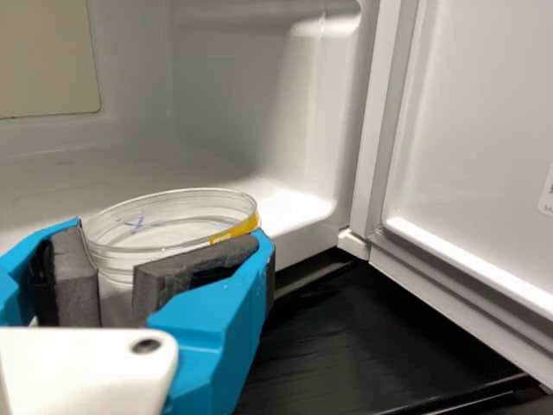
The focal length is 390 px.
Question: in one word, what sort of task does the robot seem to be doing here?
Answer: transferring

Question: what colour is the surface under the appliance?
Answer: black and a bit shiny

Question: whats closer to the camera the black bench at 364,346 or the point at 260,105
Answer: the black bench

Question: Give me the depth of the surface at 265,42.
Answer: 31.5cm

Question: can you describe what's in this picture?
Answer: a gripper with blue fingers and dark grey pads is holding a round, clear container with a yellow strip on its side. behind it is the pale, empty-looking inside of a white appliance, with its door open on the right. there's a dark surface below.

